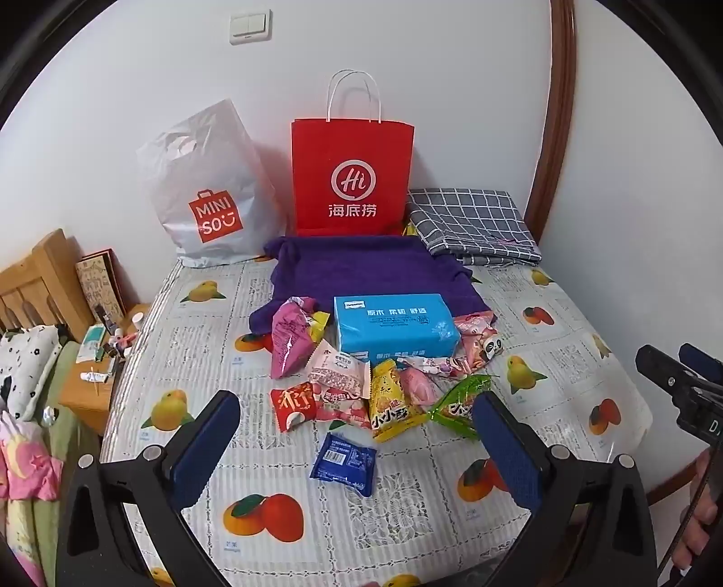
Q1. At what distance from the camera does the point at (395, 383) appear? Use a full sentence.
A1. The depth of the point at (395, 383) is 0.286 meters.

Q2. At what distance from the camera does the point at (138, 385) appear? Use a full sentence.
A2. The depth of the point at (138, 385) is 0.300 meters.

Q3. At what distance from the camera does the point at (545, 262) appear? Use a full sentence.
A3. The depth of the point at (545, 262) is 0.723 meters.

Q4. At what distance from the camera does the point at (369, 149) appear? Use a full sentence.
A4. The depth of the point at (369, 149) is 0.448 meters.

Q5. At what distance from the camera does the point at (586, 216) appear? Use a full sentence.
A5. The depth of the point at (586, 216) is 0.526 meters.

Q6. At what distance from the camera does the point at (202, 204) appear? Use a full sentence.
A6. The depth of the point at (202, 204) is 0.432 meters.

